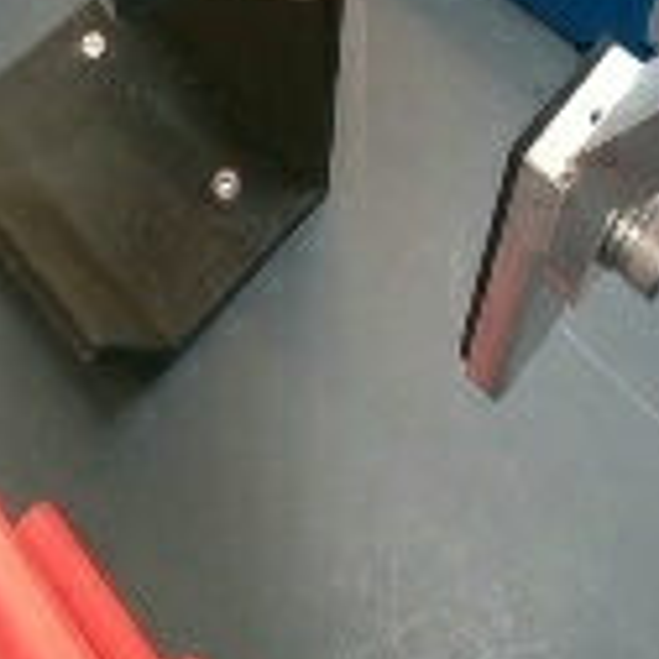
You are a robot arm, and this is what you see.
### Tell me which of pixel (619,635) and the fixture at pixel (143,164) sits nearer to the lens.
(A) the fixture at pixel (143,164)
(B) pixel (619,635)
(B) pixel (619,635)

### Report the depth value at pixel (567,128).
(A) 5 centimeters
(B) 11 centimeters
(B) 11 centimeters

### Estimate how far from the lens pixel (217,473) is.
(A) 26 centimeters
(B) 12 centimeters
(A) 26 centimeters

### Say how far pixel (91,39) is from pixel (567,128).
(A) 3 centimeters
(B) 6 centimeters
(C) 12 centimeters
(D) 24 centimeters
(D) 24 centimeters

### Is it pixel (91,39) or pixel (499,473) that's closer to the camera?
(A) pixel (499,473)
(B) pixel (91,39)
(A) pixel (499,473)

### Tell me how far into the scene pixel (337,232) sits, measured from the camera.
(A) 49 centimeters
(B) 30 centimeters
(B) 30 centimeters

